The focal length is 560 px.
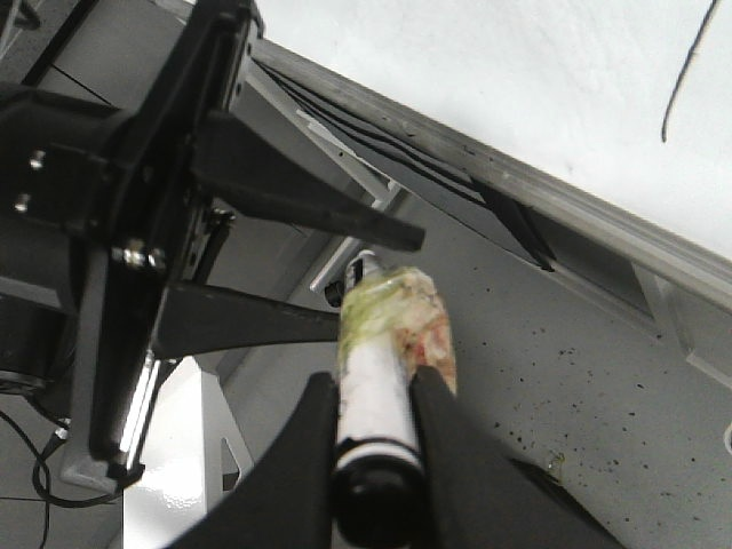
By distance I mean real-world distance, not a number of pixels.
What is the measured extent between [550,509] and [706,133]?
0.184 metres

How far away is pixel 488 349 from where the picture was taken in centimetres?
114.7

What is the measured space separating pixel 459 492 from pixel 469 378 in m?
1.116

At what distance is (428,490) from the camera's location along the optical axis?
0.078m

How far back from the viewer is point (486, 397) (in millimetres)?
1116

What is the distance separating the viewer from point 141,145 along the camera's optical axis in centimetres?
16.0

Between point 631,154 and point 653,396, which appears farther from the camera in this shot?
point 653,396

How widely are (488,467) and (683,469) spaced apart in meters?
1.001

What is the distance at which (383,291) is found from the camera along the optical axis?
135 mm

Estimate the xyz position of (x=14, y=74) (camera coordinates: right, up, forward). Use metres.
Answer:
(-0.506, 0.266, 0.801)

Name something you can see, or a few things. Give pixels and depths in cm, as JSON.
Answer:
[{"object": "white marker", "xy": [376, 379], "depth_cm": 10.4}]

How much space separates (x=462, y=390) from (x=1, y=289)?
3.471 feet

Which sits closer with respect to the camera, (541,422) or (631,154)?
(631,154)

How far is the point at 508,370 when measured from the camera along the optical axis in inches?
43.75

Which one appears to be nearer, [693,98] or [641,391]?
[693,98]

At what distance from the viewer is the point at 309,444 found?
3.30 inches

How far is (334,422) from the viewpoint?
0.093 metres

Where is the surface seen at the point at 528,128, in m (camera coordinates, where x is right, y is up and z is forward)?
(0.075, 0.063, 0.266)
